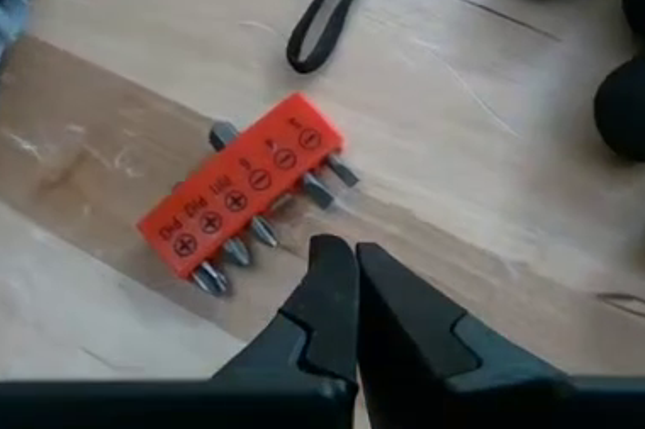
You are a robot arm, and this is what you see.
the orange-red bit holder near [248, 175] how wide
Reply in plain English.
To grasp the orange-red bit holder near [248, 175], the gripper must open about 1.9 centimetres.
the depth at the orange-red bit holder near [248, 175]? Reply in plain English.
In camera coordinates, the orange-red bit holder near [248, 175] has a depth of 13.2 centimetres.
